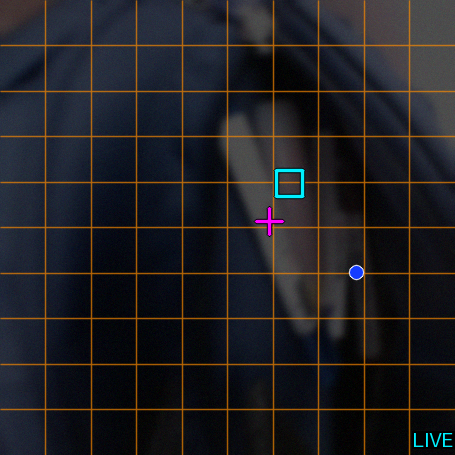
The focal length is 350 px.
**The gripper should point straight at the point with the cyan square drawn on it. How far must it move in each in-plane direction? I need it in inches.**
right 1.2 and up 1.7

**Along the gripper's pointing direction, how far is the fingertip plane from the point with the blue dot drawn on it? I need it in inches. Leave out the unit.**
3.5

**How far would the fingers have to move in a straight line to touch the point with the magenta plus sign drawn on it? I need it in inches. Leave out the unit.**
2.4

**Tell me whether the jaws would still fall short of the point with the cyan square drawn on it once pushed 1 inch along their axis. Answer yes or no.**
yes

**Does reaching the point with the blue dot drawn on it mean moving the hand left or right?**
right

